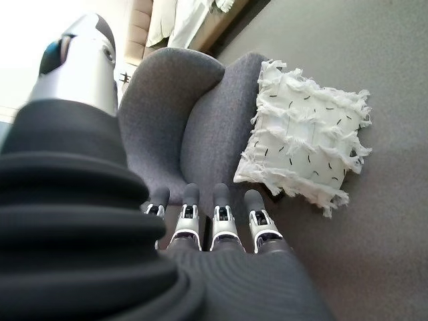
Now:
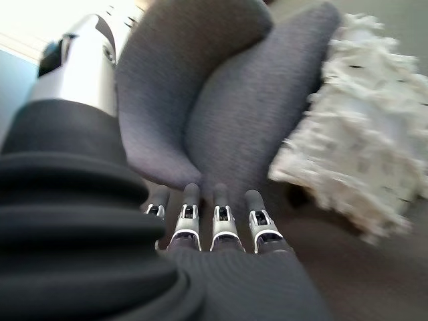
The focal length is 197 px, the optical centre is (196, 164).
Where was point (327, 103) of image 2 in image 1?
[260, 123]
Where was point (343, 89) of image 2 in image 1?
[266, 113]
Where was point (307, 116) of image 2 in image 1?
[252, 133]
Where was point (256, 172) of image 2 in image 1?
[226, 179]
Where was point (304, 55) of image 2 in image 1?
[242, 93]
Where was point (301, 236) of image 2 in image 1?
[287, 226]
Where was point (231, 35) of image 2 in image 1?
[197, 83]
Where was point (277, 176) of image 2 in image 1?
[237, 179]
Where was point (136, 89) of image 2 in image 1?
[136, 134]
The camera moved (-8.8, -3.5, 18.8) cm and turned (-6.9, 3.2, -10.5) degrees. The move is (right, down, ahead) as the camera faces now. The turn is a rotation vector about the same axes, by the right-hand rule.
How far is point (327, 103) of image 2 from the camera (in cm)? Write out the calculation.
Same point in image 1: (260, 123)
Lens distortion: small
Corrected for the turn = (260, 123) rotated by (6.9, -3.2, 10.5) degrees = (258, 110)
Shift in x = 258 − 327 = -69 px
Pixels from centre = 258 − 196 = 62 px
Depth = (focal length × move right − pixels from centre × move ahead) / shift = (197 × (-8.8) − 62 × 18.8) / (-69) = (-1733.6 − 1165.6) / (-69) = -2899.2 / (-69) = 42.0 cm
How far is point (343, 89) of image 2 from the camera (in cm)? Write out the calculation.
Same point in image 1: (266, 113)
Lens distortion: small
Corrected for the turn = (266, 113) rotated by (6.9, -3.2, 10.5) degrees = (266, 101)
Shift in x = 266 − 343 = -77 px
Pixels from centre = 266 − 196 = 70 px
Depth = (focal length × move right − pixels from centre × move ahead) / shift = (197 × (-8.8) − 70 × 18.8) / (-77) = (-1733.6 − 1316) / (-77) = -3049.6 / (-77) = 39.6 cm
